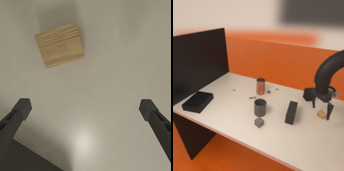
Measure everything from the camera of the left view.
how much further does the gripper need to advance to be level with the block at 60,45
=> 5 cm
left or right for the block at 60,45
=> Left
